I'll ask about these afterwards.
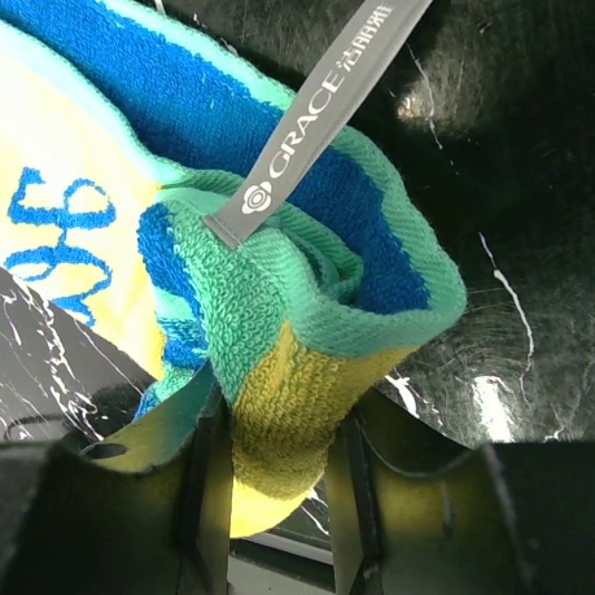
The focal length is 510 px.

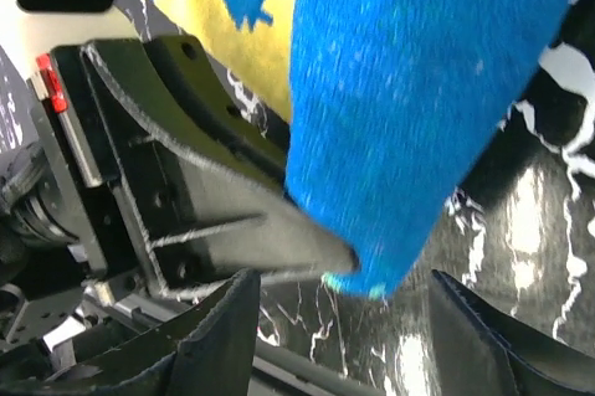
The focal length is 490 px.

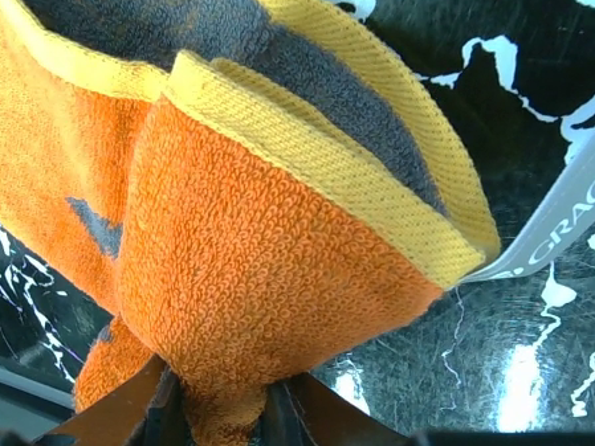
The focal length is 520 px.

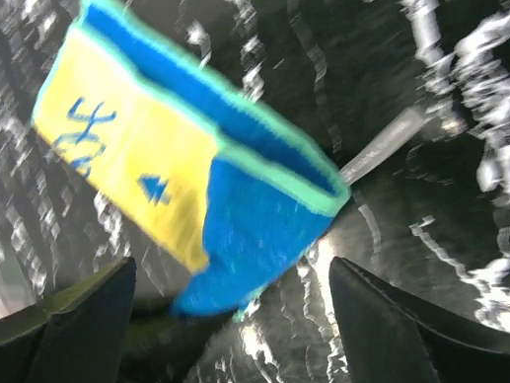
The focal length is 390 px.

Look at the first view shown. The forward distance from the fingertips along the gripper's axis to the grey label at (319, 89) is 16 millimeters.
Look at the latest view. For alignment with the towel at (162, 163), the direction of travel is left.
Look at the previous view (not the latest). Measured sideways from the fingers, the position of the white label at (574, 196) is 77 millimeters right.
